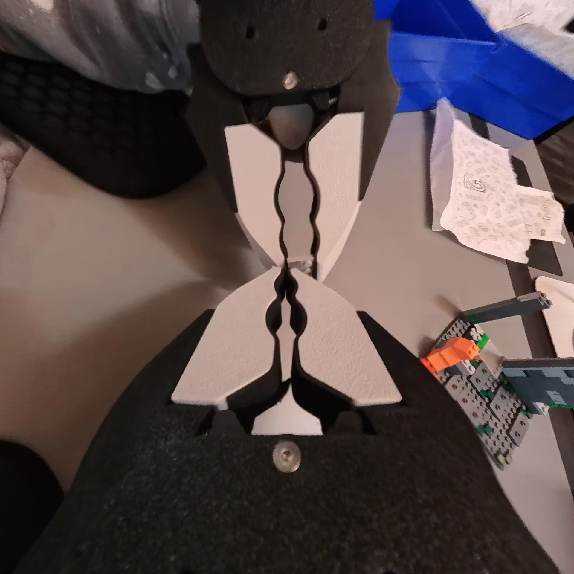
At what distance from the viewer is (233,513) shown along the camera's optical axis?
0.042 metres

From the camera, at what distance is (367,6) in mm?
97

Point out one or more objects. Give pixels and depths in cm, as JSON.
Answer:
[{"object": "dark sleeve", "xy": [93, 130], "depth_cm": 19.4}, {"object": "blue bin", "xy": [484, 77], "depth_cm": 40.3}]

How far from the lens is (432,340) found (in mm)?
263

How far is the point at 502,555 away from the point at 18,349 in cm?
23.4

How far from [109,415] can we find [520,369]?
0.357m

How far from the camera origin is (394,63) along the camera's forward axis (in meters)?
0.276

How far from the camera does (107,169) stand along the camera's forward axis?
19.0cm

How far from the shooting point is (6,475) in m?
0.125

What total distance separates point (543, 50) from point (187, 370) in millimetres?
633

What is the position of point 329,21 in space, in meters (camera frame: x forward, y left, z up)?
(0.099, -0.017, 0.109)

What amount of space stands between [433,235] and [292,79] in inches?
11.41

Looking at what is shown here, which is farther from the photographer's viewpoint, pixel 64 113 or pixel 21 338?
pixel 64 113

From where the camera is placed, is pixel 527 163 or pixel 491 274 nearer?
pixel 491 274

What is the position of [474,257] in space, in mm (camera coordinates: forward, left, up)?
(336, -261, 41)

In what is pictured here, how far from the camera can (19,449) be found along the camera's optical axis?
0.136 m

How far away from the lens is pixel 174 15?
0.157 meters

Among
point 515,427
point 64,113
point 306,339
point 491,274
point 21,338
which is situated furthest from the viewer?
point 491,274
